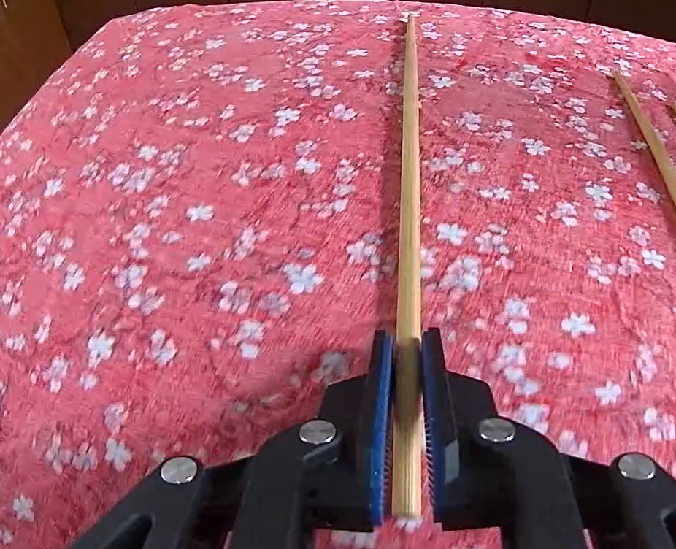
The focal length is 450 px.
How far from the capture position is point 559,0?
102.0 cm

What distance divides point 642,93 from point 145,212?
0.852 ft

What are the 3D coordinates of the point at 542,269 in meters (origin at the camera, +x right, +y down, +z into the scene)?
(0.069, -0.001, 0.141)

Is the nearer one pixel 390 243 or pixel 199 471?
pixel 199 471

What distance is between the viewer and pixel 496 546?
96 millimetres

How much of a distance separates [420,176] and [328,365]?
8.3cm

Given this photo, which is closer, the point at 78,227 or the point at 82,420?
the point at 82,420

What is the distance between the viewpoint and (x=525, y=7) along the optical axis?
107.2cm

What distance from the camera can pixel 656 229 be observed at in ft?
0.47

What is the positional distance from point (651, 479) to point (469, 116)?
17.1cm

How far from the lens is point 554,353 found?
0.407 ft

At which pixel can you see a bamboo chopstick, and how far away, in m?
(408, 195), 0.159 m

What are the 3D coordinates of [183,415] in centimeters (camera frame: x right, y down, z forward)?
(-4.7, 4.2, 12.5)

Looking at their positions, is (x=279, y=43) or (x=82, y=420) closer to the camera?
(x=82, y=420)

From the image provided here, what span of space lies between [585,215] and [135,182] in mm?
188

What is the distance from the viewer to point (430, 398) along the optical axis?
92mm

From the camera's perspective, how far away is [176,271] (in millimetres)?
154

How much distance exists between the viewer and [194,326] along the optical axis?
0.14 m
